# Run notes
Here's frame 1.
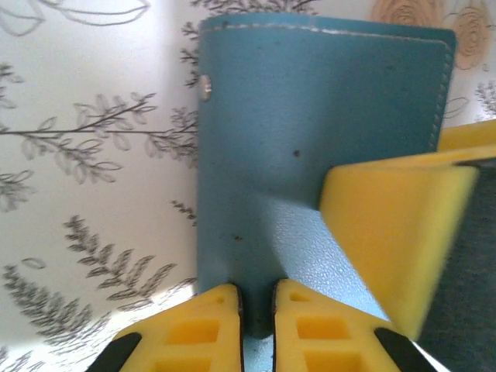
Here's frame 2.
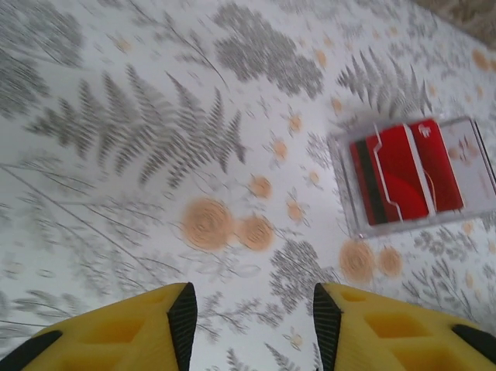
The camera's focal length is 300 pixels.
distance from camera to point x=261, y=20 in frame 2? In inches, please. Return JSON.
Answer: {"answer_in": 12.2}
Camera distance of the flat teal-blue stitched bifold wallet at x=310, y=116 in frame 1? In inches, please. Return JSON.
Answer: {"answer_in": 3.1}
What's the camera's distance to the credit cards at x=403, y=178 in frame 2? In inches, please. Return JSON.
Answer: {"answer_in": 10.6}
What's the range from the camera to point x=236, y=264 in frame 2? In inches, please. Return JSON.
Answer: {"answer_in": 9.2}
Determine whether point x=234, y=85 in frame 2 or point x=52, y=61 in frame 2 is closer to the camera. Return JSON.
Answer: {"answer": "point x=52, y=61 in frame 2"}
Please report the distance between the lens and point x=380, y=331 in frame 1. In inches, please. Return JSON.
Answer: {"answer_in": 2.4}
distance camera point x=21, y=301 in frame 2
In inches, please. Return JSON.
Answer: {"answer_in": 6.9}
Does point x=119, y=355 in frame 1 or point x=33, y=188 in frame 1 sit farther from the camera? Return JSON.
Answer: {"answer": "point x=33, y=188 in frame 1"}
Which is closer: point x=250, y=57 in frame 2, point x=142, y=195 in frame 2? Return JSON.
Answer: {"answer": "point x=142, y=195 in frame 2"}
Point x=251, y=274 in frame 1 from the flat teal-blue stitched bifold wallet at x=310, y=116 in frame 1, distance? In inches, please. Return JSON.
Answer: {"answer_in": 1.9}
